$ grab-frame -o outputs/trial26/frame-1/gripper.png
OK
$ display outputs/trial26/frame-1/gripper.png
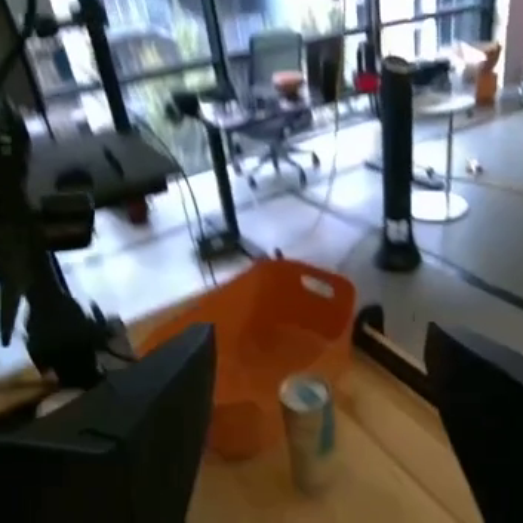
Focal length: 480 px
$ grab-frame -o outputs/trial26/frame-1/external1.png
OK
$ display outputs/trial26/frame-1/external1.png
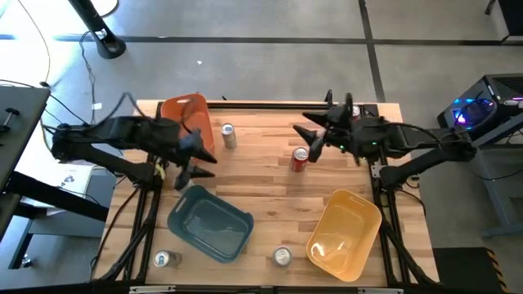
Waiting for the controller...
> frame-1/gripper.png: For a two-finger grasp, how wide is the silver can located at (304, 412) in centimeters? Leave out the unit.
5.0
